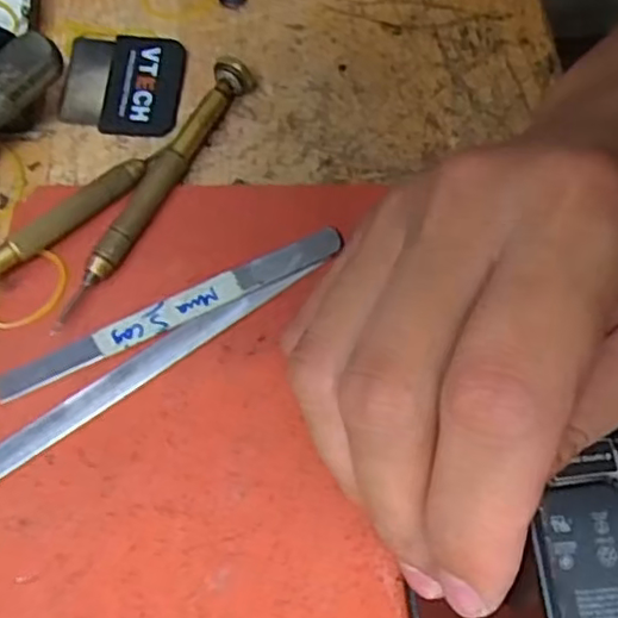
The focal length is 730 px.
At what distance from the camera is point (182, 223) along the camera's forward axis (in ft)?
0.784

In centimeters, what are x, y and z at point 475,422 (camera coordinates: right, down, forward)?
(2.9, 2.0, 12.6)

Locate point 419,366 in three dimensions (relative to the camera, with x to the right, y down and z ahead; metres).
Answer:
(0.021, 0.011, 0.140)

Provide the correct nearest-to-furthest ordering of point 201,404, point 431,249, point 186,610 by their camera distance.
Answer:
point 431,249 → point 186,610 → point 201,404

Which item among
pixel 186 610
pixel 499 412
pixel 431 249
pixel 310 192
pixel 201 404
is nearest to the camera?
pixel 499 412

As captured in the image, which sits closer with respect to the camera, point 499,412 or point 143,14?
point 499,412

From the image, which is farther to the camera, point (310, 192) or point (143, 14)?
point (143, 14)

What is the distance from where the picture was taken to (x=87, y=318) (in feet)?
0.740

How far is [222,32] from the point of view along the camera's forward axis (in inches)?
10.77

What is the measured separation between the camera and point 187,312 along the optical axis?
0.741 feet

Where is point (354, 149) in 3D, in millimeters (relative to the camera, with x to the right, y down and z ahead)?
(16, -56, 255)

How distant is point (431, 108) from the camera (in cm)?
26.0

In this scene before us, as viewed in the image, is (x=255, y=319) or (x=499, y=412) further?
(x=255, y=319)

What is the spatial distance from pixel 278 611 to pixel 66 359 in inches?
3.80

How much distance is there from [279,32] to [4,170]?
11.1 centimetres

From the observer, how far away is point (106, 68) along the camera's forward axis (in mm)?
263

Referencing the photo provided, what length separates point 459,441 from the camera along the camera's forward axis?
128mm

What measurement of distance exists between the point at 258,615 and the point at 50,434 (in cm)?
7.9

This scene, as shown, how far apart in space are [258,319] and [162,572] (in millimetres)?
78

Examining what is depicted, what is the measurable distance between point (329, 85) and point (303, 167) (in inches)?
1.37

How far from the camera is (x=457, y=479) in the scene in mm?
128

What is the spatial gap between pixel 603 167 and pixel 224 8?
18.6cm

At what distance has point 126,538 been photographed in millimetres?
205
